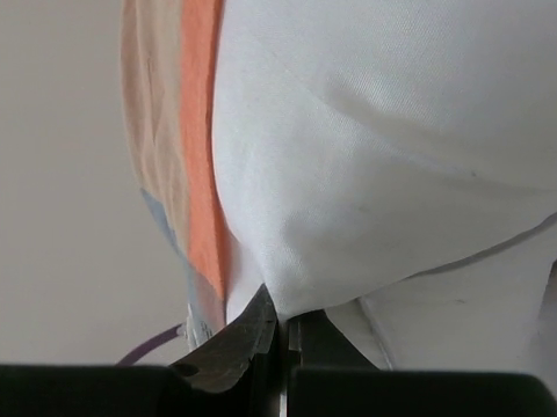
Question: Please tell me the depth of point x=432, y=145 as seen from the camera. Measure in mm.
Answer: 112 mm

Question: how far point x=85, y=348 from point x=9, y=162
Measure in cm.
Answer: 35.1 cm

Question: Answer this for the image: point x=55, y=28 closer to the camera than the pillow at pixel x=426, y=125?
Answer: no

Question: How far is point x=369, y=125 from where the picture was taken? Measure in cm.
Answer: 11.4 cm

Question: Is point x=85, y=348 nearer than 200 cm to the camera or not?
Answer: yes

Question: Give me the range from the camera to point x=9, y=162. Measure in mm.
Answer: 807 mm

